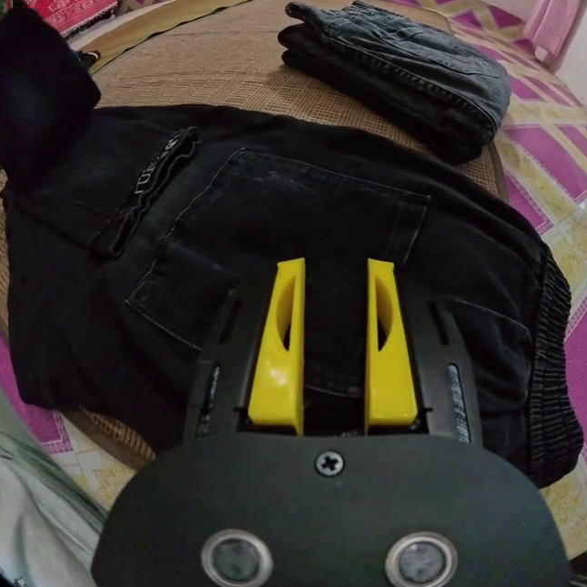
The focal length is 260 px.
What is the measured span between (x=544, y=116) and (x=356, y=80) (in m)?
0.52

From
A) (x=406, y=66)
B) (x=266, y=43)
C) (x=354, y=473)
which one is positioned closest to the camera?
(x=354, y=473)

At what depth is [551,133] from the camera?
0.936ft

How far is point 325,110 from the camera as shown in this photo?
0.27m

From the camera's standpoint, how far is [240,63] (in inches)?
13.62

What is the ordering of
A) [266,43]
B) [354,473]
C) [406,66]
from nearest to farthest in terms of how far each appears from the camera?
[354,473] < [406,66] < [266,43]

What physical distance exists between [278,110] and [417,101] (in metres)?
0.17

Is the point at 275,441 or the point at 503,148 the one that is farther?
the point at 503,148

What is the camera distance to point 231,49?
38.4 centimetres

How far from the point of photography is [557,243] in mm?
199

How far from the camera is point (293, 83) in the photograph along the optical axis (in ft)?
1.00

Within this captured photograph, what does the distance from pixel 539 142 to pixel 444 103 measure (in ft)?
0.95

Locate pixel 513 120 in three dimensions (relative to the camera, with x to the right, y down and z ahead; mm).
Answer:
(402, -319, 293)

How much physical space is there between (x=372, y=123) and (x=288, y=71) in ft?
0.63

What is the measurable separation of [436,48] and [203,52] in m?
0.47

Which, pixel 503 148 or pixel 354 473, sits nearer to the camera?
pixel 354 473

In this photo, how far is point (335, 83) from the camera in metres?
0.29

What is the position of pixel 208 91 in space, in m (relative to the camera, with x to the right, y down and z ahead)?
(-0.142, -0.292, 0.307)

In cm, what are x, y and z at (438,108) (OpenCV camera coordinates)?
(15.6, -20.5, 20.9)

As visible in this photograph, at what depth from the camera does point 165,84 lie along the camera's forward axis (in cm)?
33.4

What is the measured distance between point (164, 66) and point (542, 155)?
0.75 m

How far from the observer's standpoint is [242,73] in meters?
0.33
